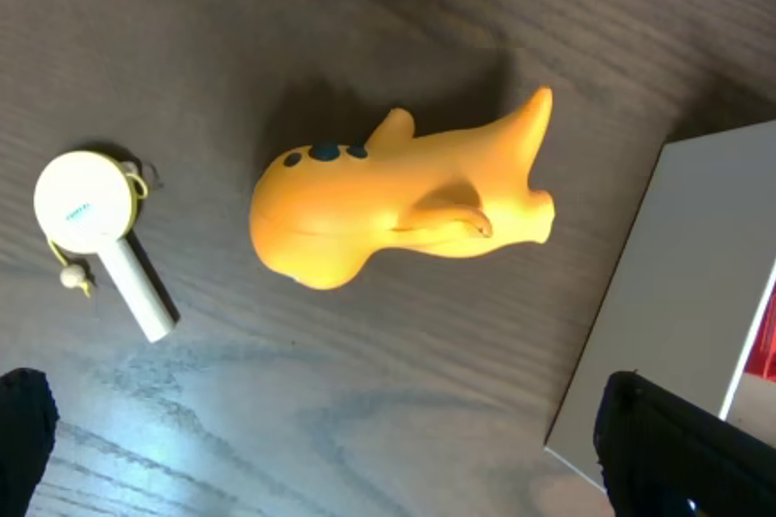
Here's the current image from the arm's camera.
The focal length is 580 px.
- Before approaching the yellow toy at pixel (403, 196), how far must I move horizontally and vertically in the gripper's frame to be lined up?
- To center the yellow toy at pixel (403, 196) on the tool axis, the gripper moves 3.7 centimetres right and 3.6 centimetres down.
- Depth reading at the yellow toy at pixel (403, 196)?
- The yellow toy at pixel (403, 196) sits about 24.6 centimetres away.
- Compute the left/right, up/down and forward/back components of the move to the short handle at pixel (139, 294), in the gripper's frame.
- The TCP reaches the short handle at pixel (139, 294) after a tool-frame translation of 8.8 centimetres left, 9.7 centimetres down and 16.5 centimetres forward.
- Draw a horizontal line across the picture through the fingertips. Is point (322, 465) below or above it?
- Point (322, 465) appears below the fingertips in the picture.
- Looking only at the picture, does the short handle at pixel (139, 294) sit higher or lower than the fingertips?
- The short handle at pixel (139, 294) is higher in the picture.
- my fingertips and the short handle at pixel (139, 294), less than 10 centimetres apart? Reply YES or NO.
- NO
